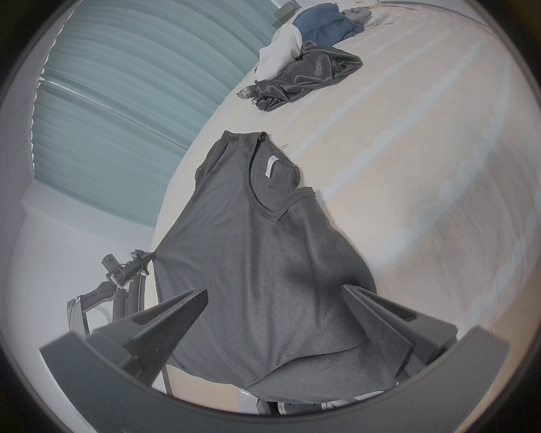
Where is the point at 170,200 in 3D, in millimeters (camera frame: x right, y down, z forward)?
(-643, -101, 828)

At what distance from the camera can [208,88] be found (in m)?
1.007

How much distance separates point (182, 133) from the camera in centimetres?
125.8

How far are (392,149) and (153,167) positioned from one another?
6.788 feet

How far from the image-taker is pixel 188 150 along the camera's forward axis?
1.067 metres

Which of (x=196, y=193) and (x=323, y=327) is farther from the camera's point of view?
(x=196, y=193)

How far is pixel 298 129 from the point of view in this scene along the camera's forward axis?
19.7 cm

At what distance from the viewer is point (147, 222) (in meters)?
2.059

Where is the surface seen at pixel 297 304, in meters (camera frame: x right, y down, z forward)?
(0.023, 0.075, 0.114)

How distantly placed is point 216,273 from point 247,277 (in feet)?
0.258

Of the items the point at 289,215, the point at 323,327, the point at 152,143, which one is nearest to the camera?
the point at 323,327

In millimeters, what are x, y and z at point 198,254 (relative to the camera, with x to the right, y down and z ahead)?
(-146, 76, 275)

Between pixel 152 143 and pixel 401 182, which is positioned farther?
pixel 152 143

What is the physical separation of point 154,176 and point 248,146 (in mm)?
1931

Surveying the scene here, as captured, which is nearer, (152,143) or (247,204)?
(247,204)

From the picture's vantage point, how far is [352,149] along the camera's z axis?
13.0 cm

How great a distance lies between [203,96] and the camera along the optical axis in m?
1.047

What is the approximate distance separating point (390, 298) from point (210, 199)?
332 mm

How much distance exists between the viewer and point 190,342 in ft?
0.671

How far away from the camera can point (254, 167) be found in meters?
0.226

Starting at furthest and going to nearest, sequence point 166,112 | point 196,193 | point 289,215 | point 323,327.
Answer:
point 166,112
point 196,193
point 289,215
point 323,327

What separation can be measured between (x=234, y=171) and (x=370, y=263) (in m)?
0.259

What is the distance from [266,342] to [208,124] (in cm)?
119.2
